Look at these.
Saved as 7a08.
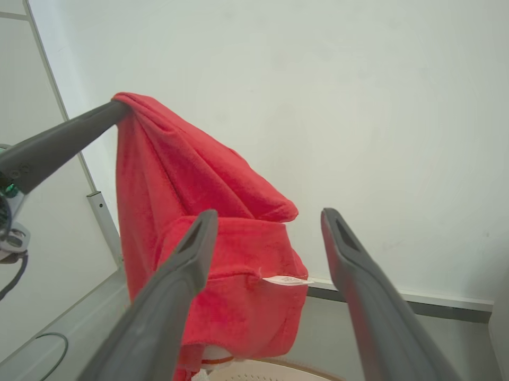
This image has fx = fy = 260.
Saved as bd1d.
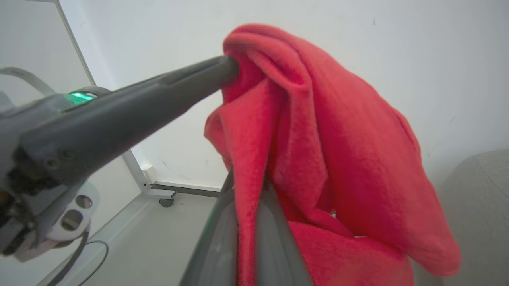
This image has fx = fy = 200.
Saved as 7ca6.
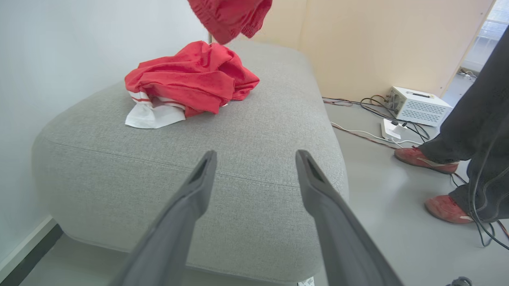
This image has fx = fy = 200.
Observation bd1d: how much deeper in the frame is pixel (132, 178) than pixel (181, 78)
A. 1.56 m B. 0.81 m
B.

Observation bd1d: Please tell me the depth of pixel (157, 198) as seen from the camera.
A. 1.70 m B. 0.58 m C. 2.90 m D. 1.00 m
D.

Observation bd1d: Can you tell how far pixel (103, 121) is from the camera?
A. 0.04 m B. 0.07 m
B.

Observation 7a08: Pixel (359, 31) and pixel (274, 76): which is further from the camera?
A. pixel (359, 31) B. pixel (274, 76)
B.

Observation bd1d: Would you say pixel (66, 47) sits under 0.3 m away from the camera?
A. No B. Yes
A.

